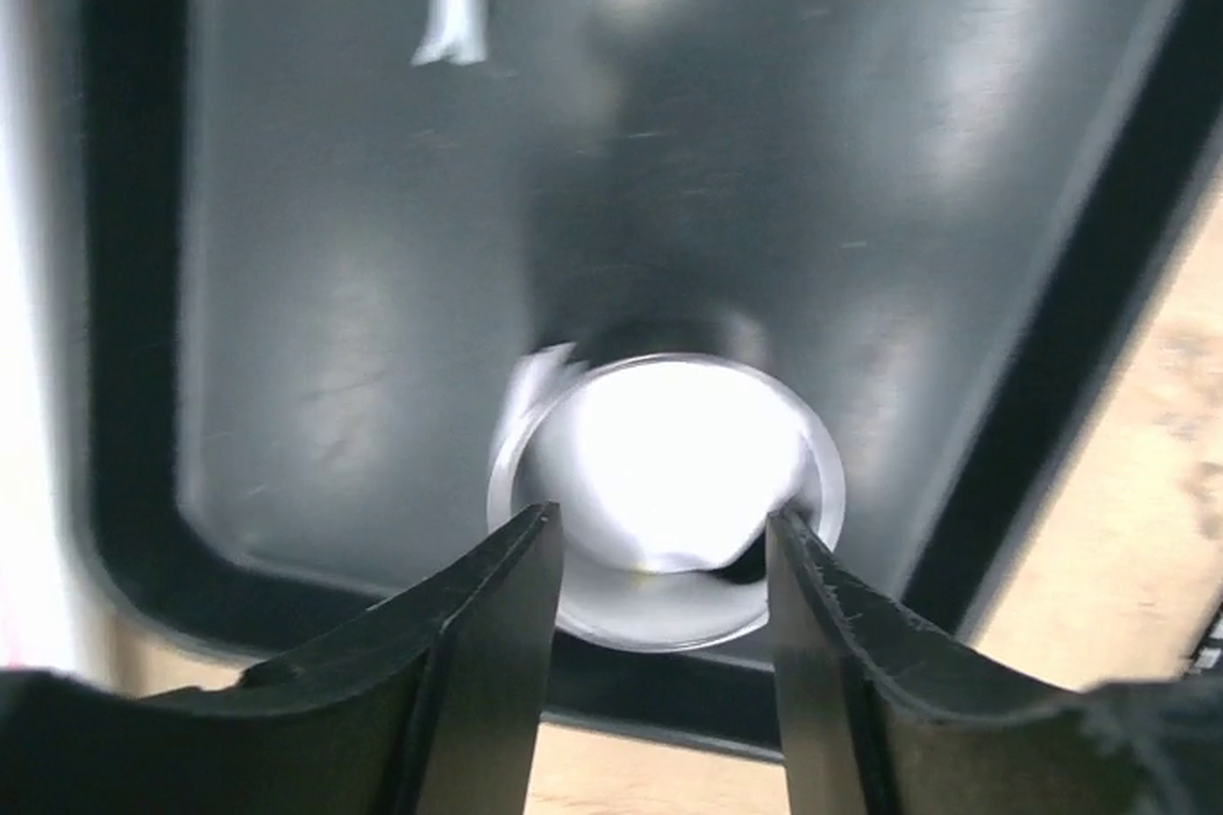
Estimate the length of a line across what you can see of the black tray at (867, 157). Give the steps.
Actual size ≈ 24.3 cm
Edges: (79, 308), (1138, 308)
Size in pixels = 1138 − 79 = 1059 px
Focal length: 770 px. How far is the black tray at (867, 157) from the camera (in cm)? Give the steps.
Distance from the camera = focal length × actual size / size in pixels = 770 × 24.3 / 1059 = 17.7 cm
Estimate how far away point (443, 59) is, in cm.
17.1
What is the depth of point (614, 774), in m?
0.264
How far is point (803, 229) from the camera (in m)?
0.191
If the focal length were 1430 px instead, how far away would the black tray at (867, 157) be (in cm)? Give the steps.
Distance from the camera = focal length × actual size / size in pixels = 1430 × 24.3 / 1059 = 32.8 cm
